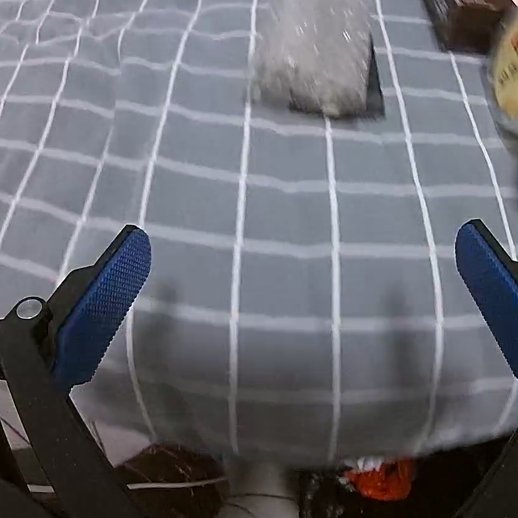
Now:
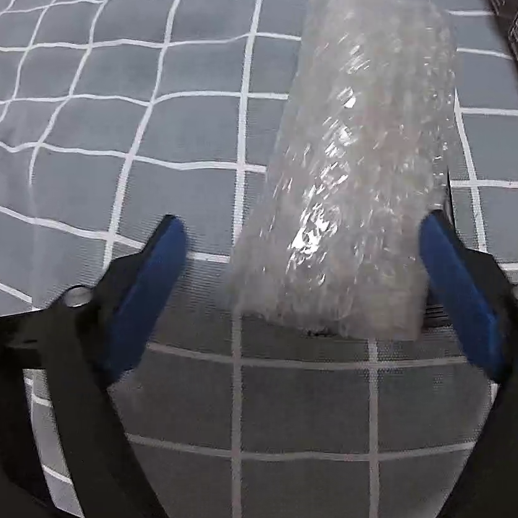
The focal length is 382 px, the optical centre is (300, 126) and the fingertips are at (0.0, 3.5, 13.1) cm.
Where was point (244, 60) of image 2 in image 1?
out of view
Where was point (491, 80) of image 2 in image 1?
[405, 5]
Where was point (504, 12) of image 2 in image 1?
out of view
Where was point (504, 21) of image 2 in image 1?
out of view
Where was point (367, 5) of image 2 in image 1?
out of view
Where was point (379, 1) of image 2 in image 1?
out of view
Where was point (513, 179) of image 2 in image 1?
[415, 49]
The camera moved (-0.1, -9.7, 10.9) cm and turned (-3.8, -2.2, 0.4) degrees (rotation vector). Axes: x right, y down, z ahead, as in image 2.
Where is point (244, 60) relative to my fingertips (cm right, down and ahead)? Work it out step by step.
In image 1: out of view, so can't triangulate
Depth by eye ≈ 18.0 cm
Right of the camera = (x − centre x) × depth ÷ focal length = (244 − 300) × 18.0 ÷ 382 = -2.6 cm
Down from the camera = (y − centre y) × depth ÷ focal length = (60 − 126) × 18.0 ÷ 382 = -3.1 cm
Offset = (right, down, depth) − fingertips = (-2.6, -3.1, 18.0) − (0.0, 3.5, 13.1) = (-2.6, -6.6, 4.9) cm
Is that point where the fingertips would close? no
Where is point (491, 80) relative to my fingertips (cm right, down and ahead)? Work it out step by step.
In image 1: (405, 5)
Lens distortion: too large to triangulate
Depth by eye ≈ 17.8 cm
Right of the camera ≈ 9.8 cm
Down from the camera ≈ -2.4 cm
Offset = (right, down, depth) − fingertips = (9.8, -2.4, 17.8) − (0.0, 3.5, 13.1) = (9.8, -5.9, 4.7) cm
Is that point where the fingertips would close? no
